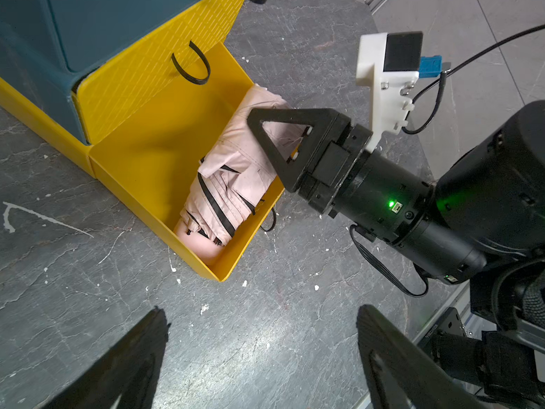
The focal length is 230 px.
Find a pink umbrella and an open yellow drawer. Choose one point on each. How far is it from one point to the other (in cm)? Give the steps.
Pink umbrella: at (236, 179), depth ≈ 21.4 cm
Open yellow drawer: at (152, 160), depth ≈ 26.1 cm
Gap in the image plane ≈ 10.1 cm
Depth gap = 26.1 - 21.4 = 4.7 cm
Straight-line distance = sqrt(gap in the image plane^2 + depth gap^2) = sqrt(10.1^2 + 4.7^2) = 11.1 cm
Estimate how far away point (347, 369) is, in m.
0.325
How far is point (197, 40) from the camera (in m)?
0.198
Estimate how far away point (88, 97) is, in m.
0.123
